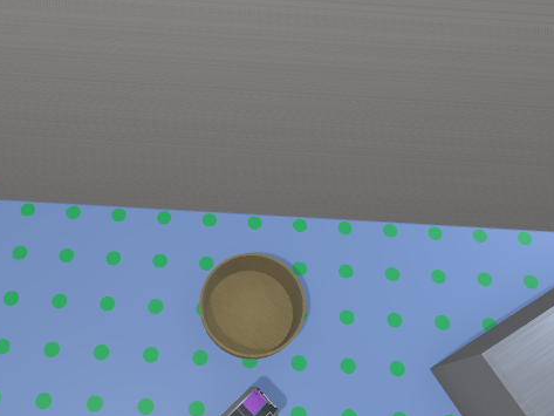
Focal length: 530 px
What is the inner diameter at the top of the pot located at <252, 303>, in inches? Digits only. 3.8
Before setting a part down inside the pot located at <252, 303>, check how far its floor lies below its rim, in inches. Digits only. 1.5
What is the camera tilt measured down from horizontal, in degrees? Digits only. 66
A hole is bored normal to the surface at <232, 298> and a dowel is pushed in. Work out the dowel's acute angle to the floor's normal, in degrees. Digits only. 0
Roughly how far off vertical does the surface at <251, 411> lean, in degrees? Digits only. 60
